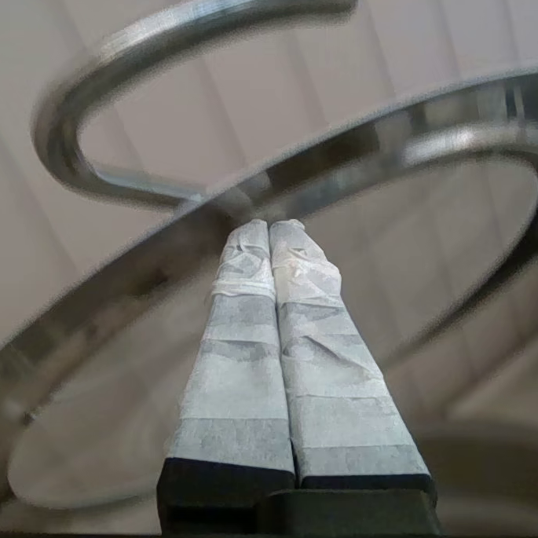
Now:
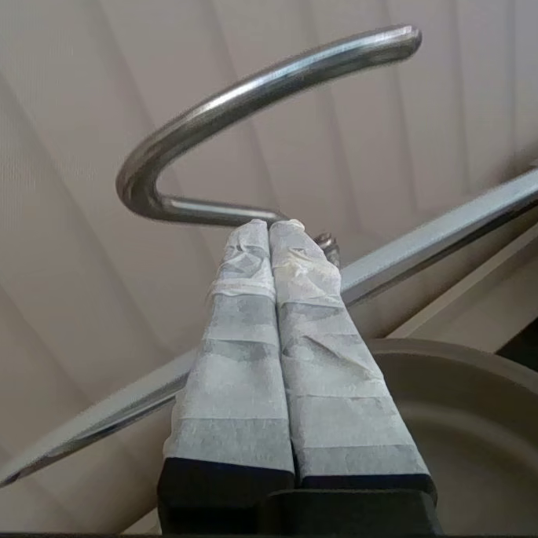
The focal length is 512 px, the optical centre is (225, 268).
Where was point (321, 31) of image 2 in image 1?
[319, 95]
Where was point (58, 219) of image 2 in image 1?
[52, 282]
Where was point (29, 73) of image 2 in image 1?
[25, 135]
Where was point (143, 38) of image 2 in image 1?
[137, 102]
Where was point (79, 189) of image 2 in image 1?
[74, 251]
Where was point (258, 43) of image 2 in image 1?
[254, 106]
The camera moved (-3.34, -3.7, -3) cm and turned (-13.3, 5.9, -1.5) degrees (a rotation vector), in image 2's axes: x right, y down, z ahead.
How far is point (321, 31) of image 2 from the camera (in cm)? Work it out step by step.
Same point in image 1: (319, 95)
Lens distortion: small
Corrected for the turn = (319, 95) rotated by (13.3, -5.9, 1.5) degrees = (279, -45)
Disparity in y = -45 - 31 = -76 px
Pixels from centre = -45 - 268 = -313 px
Depth = (focal length × move down - pixels from centre × move ahead) / disparity = (512 × (-3.7) - (-313) × (-3)) / (-76) = (-1894.4 - 939) / (-76) = -2833.4 / (-76) = 37.3 cm
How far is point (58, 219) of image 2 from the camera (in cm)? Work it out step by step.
Same point in image 1: (52, 282)
Lens distortion: small
Corrected for the turn = (52, 282) rotated by (13.3, -5.9, 1.5) degrees = (-13, 154)
Disparity in x = -13 - 58 = -71 px
Pixels from centre = -13 - 225 = -238 px
Depth = (focal length × move right - pixels from centre × move ahead) / disparity = (512 × (-3.34) - (-238) × (-3)) / (-71) = (-1710.08 - 714) / (-71) = -2424.08 / (-71) = 34.1 cm
